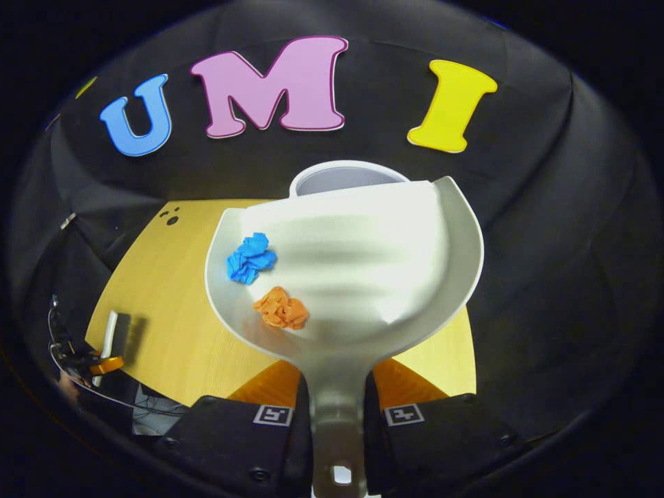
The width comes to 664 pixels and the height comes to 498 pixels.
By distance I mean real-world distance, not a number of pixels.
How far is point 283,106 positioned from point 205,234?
44.5 centimetres

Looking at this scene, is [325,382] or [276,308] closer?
[325,382]

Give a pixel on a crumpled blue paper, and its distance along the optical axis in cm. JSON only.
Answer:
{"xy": [251, 257], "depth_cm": 18.0}

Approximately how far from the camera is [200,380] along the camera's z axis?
11.90 inches

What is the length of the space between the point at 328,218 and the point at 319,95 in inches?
14.58

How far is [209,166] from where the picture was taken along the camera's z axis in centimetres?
52.4

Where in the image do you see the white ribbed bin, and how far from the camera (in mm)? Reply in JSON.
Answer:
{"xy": [342, 176], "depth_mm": 432}

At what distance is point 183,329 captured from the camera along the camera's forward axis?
37.3 centimetres

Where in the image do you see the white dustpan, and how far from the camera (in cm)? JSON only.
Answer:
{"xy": [369, 256], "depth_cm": 16.5}

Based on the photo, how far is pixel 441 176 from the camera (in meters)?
0.500

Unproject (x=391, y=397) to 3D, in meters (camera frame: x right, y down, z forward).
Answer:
(0.027, 0.076, 0.076)

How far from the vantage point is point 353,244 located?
0.558ft

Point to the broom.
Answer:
(112, 332)

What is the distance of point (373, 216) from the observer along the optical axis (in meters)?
0.172

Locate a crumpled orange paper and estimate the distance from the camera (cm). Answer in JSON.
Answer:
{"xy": [281, 308], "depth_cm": 16.2}

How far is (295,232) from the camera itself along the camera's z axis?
0.617 ft

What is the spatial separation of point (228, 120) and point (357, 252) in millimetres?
495

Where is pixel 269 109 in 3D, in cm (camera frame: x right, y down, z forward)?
(-13.9, -34.8, 38.1)

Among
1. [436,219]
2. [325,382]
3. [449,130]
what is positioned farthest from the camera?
[449,130]

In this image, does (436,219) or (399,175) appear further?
(399,175)

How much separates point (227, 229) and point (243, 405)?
16.7 centimetres

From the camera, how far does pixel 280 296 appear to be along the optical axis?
16.7cm
